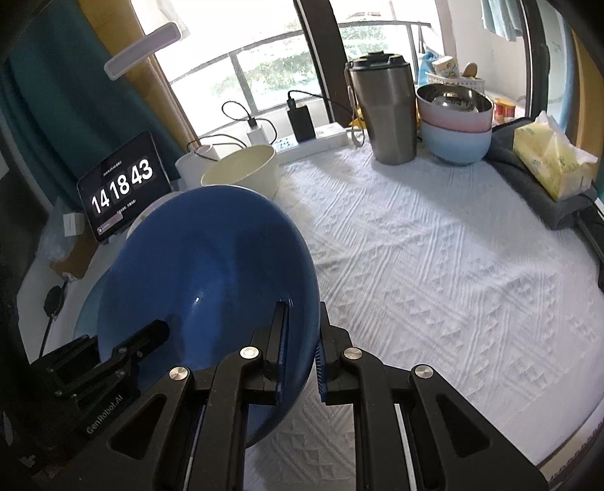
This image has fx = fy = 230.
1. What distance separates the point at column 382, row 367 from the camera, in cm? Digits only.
6.8
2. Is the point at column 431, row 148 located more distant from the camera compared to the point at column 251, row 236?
Yes
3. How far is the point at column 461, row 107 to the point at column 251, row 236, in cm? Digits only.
34.3
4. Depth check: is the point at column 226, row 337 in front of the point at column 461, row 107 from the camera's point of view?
Yes
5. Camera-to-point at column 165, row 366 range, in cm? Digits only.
14.5
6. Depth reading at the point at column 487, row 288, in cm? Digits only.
15.4
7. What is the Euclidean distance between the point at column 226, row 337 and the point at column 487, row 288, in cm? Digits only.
22.5
